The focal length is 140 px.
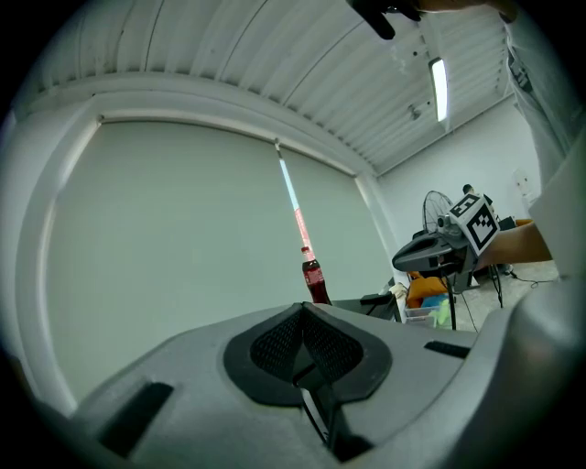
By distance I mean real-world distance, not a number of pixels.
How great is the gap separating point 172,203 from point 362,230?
2022 mm

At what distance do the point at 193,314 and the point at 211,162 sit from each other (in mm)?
958

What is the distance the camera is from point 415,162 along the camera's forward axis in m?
2.29

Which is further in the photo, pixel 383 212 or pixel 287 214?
pixel 383 212

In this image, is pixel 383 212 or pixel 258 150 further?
pixel 383 212

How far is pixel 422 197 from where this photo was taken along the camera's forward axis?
2.25 metres

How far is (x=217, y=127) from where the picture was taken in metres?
0.96

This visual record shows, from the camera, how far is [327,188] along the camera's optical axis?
1.66m

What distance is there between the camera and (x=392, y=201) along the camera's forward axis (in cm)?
268.8

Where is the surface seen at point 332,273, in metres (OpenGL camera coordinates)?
(0.318, -0.335, -1.166)

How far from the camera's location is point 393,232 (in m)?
2.13

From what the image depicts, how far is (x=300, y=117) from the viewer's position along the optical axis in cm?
139.5

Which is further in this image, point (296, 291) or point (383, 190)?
point (383, 190)

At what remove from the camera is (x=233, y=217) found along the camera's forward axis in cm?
81.0

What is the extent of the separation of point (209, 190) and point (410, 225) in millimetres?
3380

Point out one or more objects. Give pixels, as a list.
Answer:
- fan (432, 209)

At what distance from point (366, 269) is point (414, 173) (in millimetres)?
2576

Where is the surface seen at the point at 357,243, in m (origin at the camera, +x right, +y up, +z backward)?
(0.751, -0.100, -1.621)
